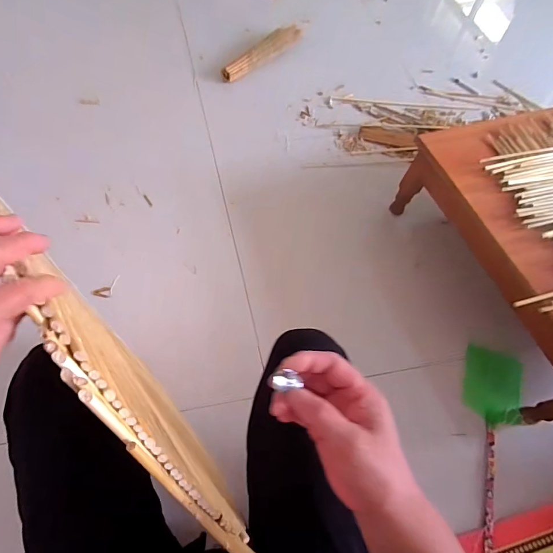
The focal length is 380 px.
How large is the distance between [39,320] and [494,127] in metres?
1.113

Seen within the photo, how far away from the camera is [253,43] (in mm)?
1496

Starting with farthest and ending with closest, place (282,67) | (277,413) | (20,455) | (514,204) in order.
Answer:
(282,67) > (514,204) > (20,455) > (277,413)

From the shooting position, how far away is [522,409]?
90.9 centimetres

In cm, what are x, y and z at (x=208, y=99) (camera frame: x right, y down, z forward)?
(-25.2, -61.4, 136.3)

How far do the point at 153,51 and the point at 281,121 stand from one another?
632 millimetres

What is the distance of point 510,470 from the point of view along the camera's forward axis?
1.164 m

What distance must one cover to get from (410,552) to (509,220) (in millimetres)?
779

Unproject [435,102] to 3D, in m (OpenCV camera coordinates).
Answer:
(0.556, -0.619, 1.506)

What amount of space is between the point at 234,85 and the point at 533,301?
3.795 ft

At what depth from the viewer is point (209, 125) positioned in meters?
1.288

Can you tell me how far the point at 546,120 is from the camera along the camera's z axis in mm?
1070

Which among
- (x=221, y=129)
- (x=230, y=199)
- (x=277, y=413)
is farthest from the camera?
(x=221, y=129)

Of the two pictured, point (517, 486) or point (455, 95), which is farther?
point (455, 95)

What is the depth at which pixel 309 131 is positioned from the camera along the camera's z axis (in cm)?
132.8

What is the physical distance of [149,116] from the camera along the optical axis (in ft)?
4.191

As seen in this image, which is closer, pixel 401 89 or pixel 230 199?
pixel 230 199

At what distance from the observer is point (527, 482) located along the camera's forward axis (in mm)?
1123

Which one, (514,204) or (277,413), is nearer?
(277,413)

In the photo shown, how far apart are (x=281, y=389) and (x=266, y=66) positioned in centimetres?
144.6

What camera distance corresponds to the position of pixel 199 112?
132.0 cm

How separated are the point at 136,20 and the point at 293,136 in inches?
35.13

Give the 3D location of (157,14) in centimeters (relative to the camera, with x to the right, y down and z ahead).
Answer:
(-50.2, -105.3, 158.7)
